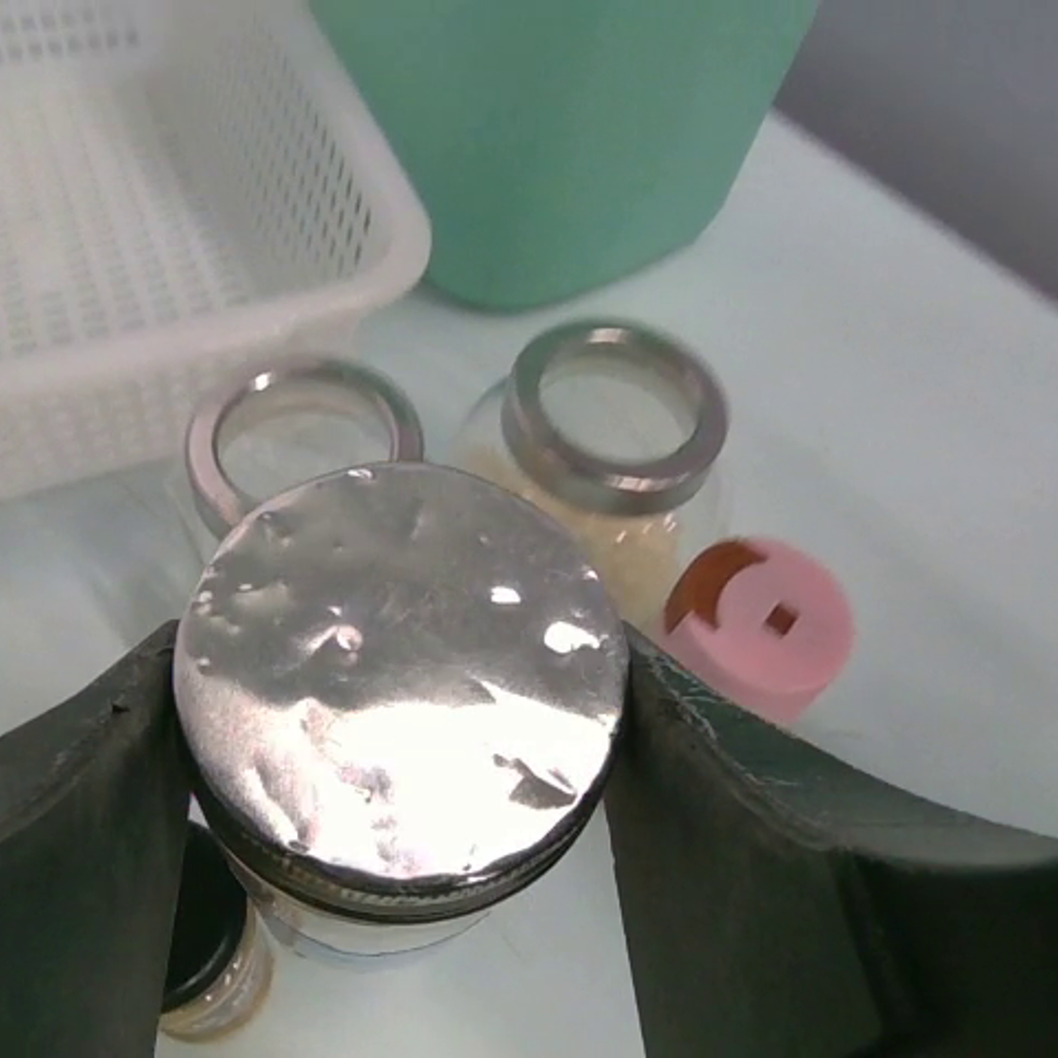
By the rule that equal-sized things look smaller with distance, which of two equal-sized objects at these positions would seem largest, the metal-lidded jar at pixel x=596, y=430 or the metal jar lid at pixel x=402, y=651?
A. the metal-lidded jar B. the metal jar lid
B
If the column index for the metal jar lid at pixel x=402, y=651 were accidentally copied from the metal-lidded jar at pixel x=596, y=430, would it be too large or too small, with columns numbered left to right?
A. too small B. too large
B
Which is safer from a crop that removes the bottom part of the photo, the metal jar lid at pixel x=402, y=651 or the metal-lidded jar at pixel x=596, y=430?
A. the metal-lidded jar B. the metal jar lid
A
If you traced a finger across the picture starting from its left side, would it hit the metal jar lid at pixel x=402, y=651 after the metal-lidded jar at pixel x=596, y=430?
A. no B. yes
A
